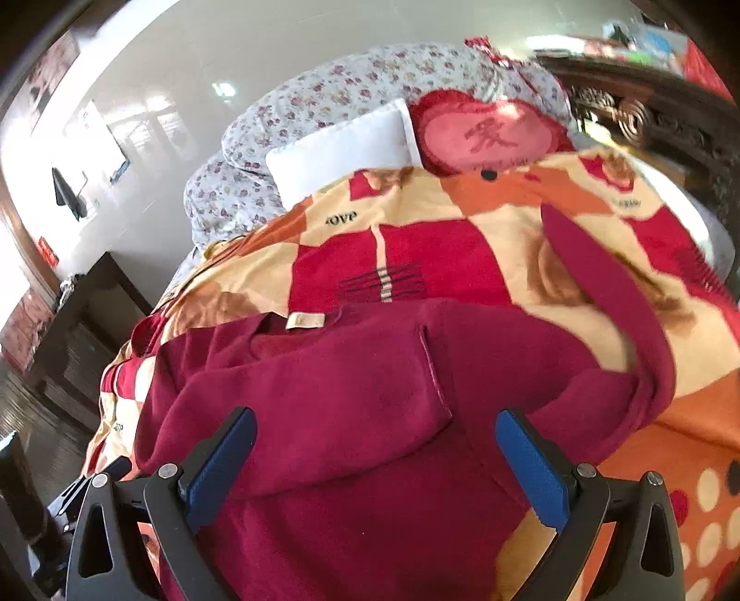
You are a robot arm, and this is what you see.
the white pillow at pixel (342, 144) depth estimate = 60.1 cm
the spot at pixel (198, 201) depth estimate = 76.2 cm
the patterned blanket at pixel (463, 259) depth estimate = 30.1 cm
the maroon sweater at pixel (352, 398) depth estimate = 18.2 cm
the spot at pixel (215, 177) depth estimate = 73.6 cm
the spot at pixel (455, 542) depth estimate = 12.4 cm
